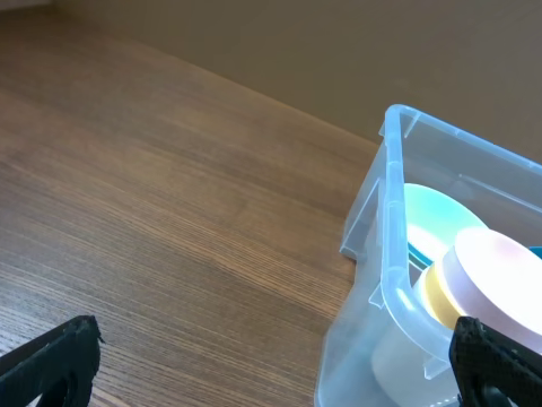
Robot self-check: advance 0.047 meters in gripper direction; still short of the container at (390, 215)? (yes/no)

yes

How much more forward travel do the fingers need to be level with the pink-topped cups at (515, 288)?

0.082 meters

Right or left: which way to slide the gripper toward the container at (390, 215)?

right

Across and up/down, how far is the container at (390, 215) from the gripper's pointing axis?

right 0.063 meters, down 0.024 meters

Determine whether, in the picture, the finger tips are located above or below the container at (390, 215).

below

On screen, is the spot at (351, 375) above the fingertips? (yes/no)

no

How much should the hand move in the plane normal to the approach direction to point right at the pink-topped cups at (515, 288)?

right 0.126 meters, down 0.052 meters

